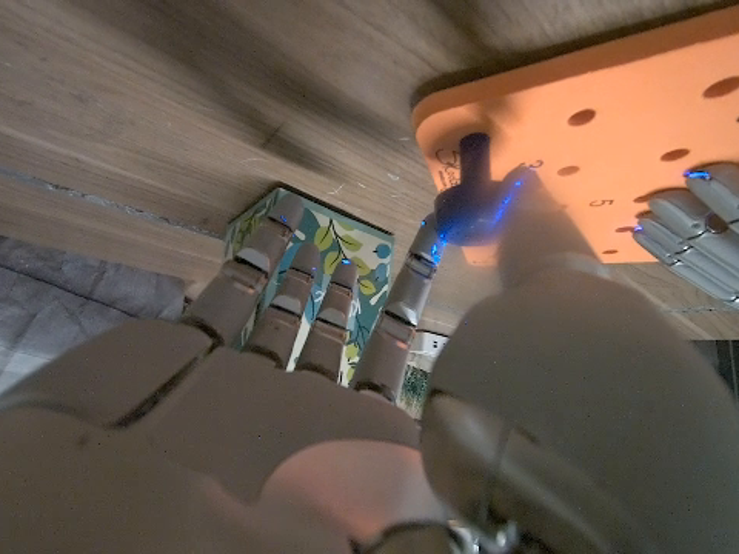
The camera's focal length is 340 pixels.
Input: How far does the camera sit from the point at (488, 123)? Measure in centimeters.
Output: 14.5
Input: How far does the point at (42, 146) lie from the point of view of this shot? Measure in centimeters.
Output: 21.0
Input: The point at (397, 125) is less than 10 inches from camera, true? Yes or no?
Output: Yes
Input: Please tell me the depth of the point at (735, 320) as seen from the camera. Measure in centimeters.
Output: 43.3
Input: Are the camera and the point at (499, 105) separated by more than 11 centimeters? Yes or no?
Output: Yes
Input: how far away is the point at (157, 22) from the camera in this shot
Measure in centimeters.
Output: 12.6
